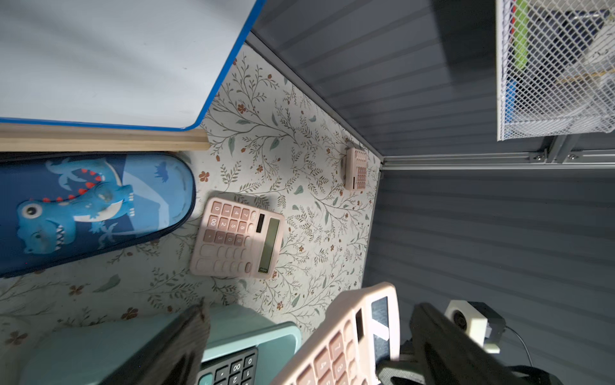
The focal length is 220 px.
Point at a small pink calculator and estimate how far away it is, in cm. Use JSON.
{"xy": [356, 168], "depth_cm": 63.3}
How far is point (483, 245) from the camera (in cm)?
62.7
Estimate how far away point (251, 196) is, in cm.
41.4
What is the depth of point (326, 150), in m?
0.571
